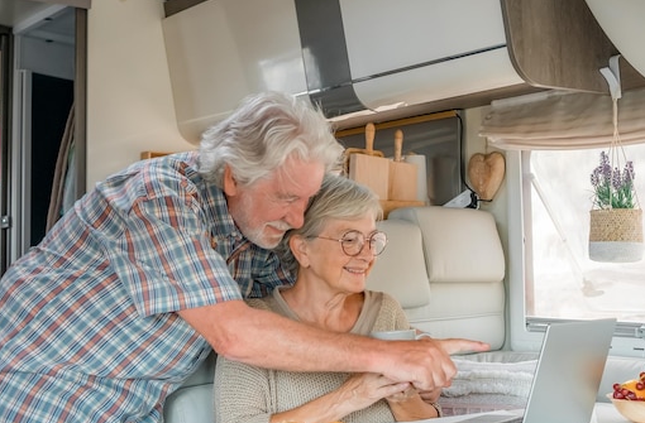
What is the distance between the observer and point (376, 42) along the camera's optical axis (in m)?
2.95

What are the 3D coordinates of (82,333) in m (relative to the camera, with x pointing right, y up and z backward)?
(-0.47, -0.24, -1.86)

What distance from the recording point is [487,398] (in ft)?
8.52

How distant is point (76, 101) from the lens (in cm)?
362

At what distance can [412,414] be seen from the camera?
2155 millimetres

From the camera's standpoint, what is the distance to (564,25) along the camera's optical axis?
273cm

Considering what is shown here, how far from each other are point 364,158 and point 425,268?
42 centimetres

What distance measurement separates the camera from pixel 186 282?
1.76 meters

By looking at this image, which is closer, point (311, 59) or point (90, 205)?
point (90, 205)

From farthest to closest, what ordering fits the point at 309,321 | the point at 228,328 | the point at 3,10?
the point at 3,10 → the point at 309,321 → the point at 228,328

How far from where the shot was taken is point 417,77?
288 cm

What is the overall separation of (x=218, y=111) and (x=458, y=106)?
93 cm

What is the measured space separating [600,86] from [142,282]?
5.57 ft

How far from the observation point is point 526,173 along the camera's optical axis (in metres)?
3.43

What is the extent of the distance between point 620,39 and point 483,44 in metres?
0.37

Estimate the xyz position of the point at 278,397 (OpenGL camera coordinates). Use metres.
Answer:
(-0.09, -0.40, -2.04)

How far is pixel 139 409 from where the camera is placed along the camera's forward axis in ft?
6.31

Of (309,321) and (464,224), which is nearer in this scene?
(309,321)

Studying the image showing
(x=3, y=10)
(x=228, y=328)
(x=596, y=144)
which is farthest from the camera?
(x=3, y=10)

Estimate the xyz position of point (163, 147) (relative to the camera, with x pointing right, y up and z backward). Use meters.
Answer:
(-0.65, 0.26, -3.86)

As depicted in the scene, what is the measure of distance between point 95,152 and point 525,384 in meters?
1.93

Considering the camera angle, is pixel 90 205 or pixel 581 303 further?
pixel 581 303

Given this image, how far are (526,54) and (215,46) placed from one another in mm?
1435
